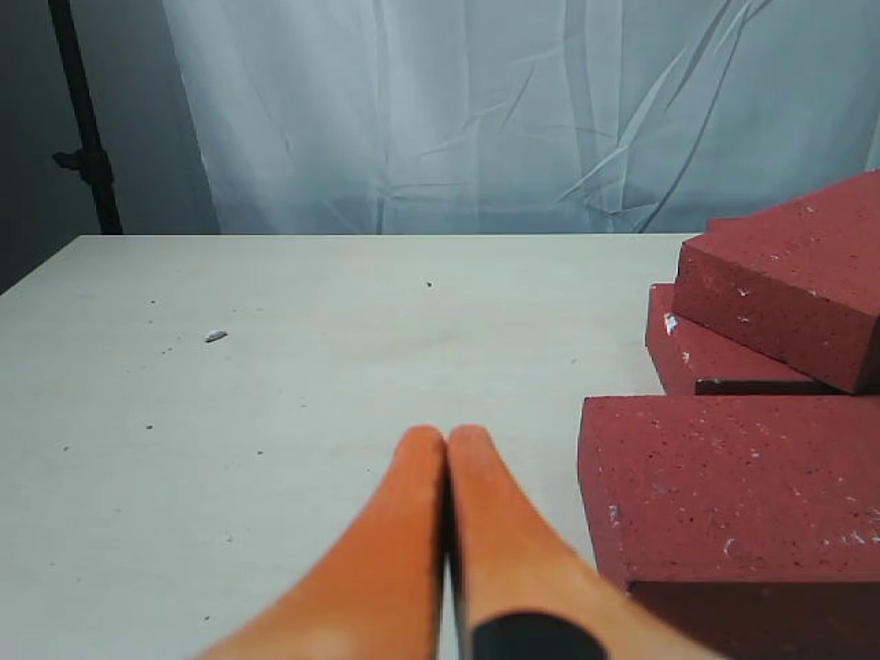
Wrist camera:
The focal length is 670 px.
Query: Gripper needs to face the brick at pixel (732, 508). What's the shift across and up/down, in inches? Roughly is fine.
Result: 5 to the right; 5 down
Query: How much more forward travel do the fingers need to be level with the brick at pixel (732, 508), in inches? Roughly is fine. Leave out the unit.
Result: 6
